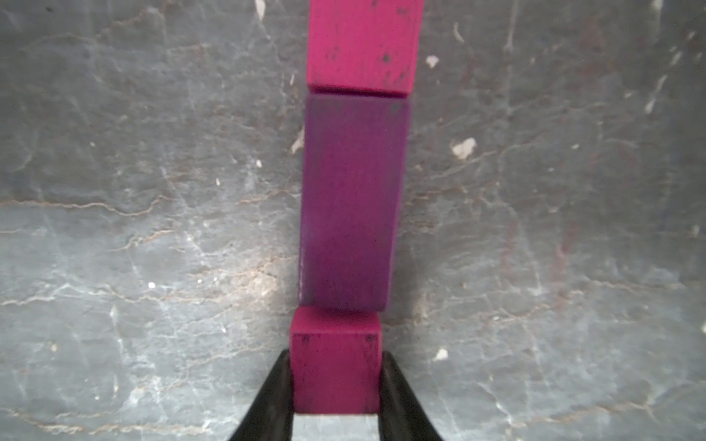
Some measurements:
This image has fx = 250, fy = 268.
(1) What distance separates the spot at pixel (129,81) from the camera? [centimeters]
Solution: The camera is 8 centimeters from the spot at pixel (129,81).
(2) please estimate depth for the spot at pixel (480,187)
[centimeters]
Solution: Looks like 8 centimeters.
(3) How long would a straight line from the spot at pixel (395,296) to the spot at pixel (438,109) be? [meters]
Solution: approx 0.06 meters
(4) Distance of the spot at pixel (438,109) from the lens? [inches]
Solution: 3 inches.
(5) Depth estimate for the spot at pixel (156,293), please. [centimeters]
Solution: 10 centimeters or so.
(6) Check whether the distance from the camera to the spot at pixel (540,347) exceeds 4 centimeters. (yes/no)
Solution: yes
